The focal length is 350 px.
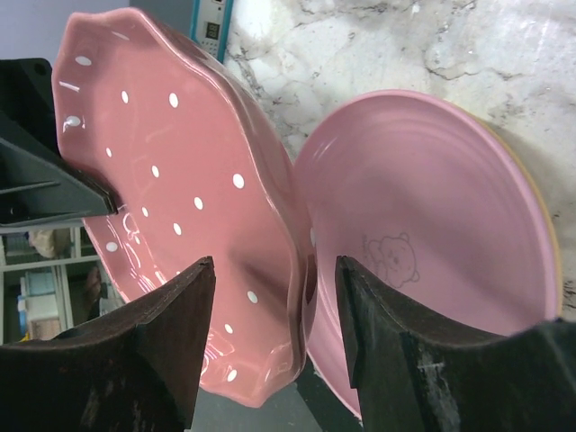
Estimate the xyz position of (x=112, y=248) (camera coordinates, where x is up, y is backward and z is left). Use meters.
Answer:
(-0.021, -0.239, 0.122)

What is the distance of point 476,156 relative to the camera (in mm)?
161

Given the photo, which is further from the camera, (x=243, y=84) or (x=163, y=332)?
(x=243, y=84)

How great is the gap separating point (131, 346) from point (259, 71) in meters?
0.331

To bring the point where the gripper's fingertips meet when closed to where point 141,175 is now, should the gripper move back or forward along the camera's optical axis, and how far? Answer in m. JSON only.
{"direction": "forward", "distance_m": 0.044}

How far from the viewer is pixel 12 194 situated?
0.225m

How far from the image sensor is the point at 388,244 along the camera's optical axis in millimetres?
225

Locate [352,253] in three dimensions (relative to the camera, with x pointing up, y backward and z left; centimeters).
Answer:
(-2.5, -25.3, -4.4)

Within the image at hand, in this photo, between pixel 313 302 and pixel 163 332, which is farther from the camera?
pixel 313 302

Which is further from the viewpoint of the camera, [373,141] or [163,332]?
[373,141]

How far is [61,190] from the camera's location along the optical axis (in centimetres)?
21.6

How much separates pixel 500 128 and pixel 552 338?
6.92 inches

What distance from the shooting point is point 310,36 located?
287mm

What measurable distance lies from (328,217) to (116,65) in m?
0.169

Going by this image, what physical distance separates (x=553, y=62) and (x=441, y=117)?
0.052 metres

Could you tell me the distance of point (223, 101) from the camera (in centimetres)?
12.0

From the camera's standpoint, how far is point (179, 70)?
0.135 meters

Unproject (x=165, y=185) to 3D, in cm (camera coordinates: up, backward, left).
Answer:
(1.7, -17.9, 6.4)

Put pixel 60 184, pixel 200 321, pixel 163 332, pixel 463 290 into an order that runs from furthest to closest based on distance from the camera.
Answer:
pixel 60 184 → pixel 463 290 → pixel 200 321 → pixel 163 332

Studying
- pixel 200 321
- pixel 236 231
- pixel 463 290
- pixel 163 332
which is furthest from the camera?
pixel 463 290

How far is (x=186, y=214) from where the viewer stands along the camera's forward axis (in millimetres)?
175

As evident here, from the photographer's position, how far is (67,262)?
2.358 meters

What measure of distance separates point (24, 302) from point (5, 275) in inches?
10.60

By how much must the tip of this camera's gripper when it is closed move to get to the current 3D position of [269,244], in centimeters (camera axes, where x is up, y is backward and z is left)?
(0.9, 0.9, 0.3)

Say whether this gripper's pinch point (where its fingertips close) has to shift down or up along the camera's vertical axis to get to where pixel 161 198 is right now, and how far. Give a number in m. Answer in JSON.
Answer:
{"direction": "up", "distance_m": 0.030}

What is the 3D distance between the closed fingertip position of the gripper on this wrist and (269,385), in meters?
0.059

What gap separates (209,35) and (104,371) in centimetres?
40.8
